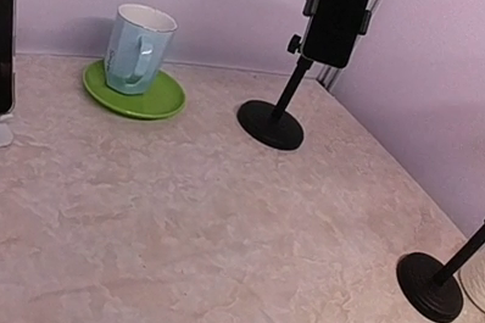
the blue cup seen at (143, 32) - width - 8 cm
distance camera to the green saucer seen at (161, 101) - 60 cm
the blue cup seen at (143, 32) camera distance - 51 cm
